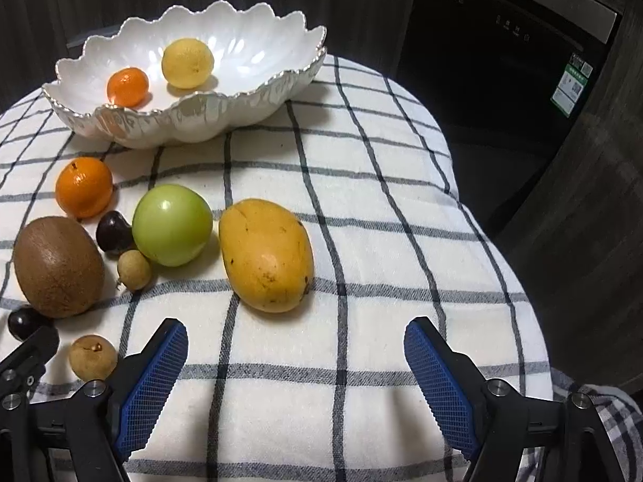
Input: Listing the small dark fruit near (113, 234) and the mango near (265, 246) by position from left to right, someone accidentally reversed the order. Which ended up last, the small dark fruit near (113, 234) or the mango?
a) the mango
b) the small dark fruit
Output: b
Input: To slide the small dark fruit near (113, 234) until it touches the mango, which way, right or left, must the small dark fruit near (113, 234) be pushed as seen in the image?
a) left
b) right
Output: b
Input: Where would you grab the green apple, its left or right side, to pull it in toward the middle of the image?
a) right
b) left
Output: a
